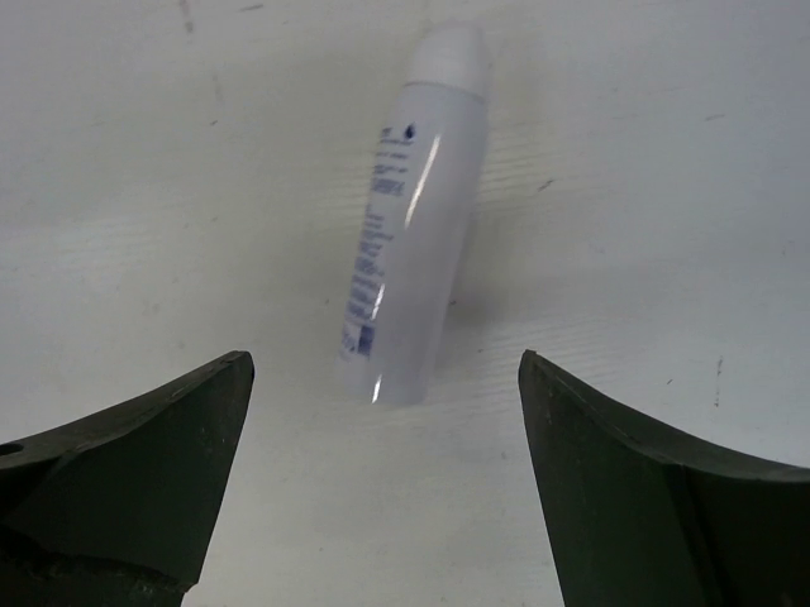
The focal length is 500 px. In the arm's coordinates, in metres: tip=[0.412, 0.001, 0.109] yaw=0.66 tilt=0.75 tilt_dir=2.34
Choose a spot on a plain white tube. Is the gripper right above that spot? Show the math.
Plain white tube: at (413, 215)
Where the gripper would land: (402, 333)
Gap right in the picture ≈ 0.004 m
Gap up in the picture ≈ 0.046 m
Picture right, in the arm's axes = (cos(yaw), sin(yaw)) = (cos(0.66), sin(0.66)) = (0.790, 0.613)
Picture up, in the arm's axes = (-sin(yaw), cos(yaw)) = (-0.613, 0.790)
Move = gap right × picture right + gap up × picture up = 0.004 × (0.790, 0.613) + 0.046 × (-0.613, 0.790) = (-0.025, 0.039) m
Target = tip + move = (0.412, 0.001) + (-0.025, 0.039) = (0.387, 0.040) m
Distance to move = √((-0.025)² + 0.039²) = 0.046 m
Lined up (within 0.02 m)? 0.046 ≥ 0.02, so no
